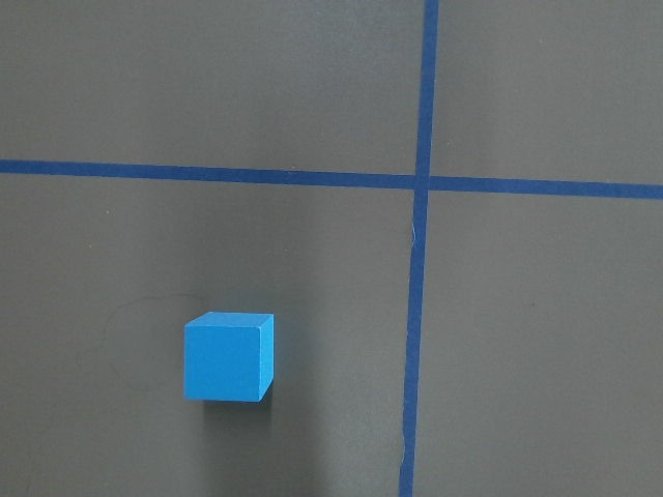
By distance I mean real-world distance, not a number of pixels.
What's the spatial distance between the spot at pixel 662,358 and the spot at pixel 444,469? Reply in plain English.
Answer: Between the spot at pixel 662,358 and the spot at pixel 444,469, the distance is 0.18 m.
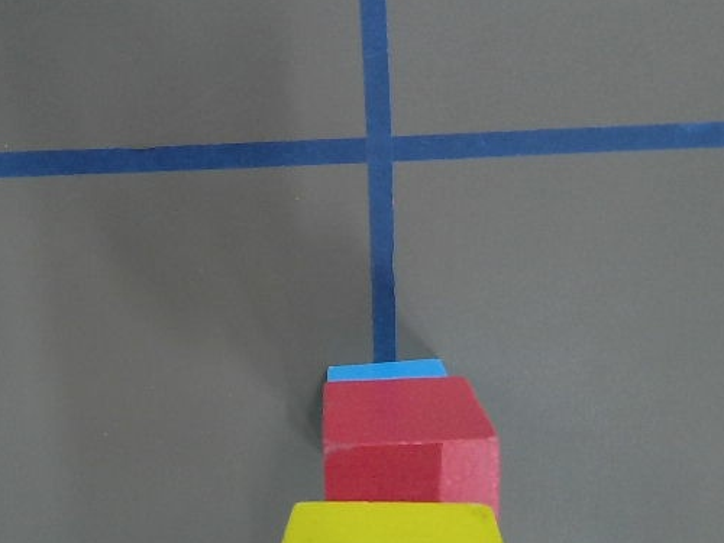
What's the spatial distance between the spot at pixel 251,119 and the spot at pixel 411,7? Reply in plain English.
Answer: Between the spot at pixel 251,119 and the spot at pixel 411,7, the distance is 0.08 m.
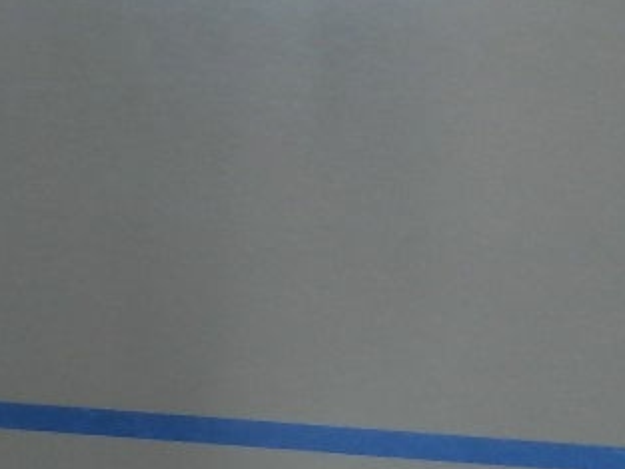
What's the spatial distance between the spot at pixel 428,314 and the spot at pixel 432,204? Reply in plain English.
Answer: Between the spot at pixel 428,314 and the spot at pixel 432,204, the distance is 0.04 m.
